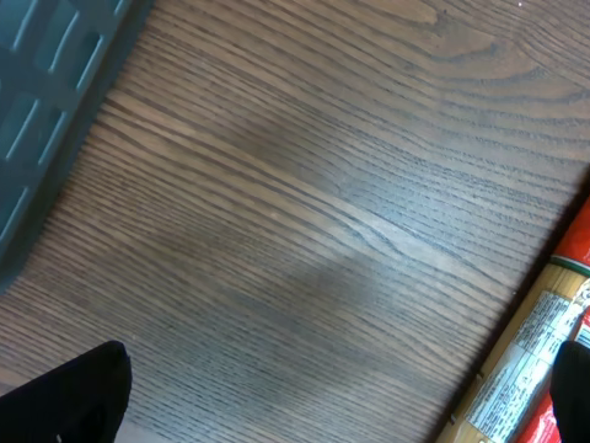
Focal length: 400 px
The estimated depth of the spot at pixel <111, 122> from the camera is 22.6 cm.
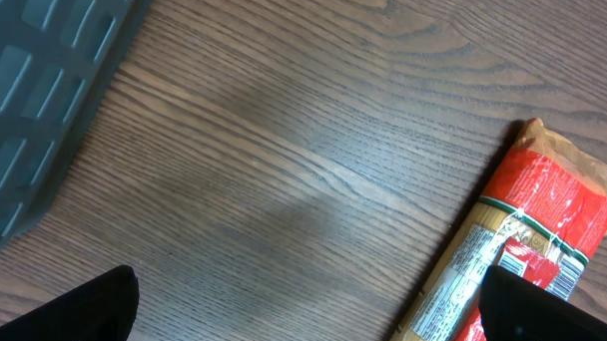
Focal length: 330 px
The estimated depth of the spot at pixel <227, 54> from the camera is 21.9 cm.
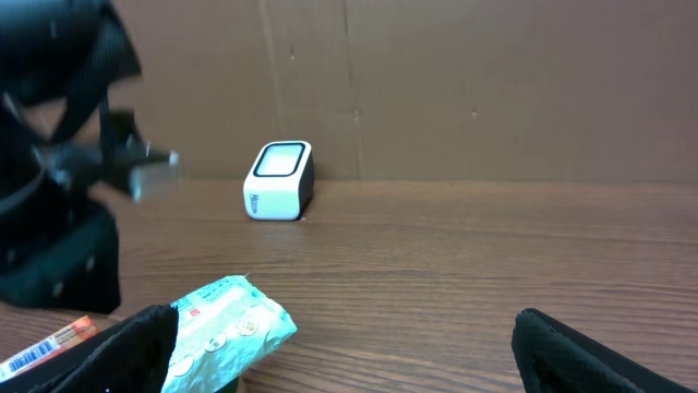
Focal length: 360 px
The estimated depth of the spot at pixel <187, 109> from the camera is 69.4 cm.
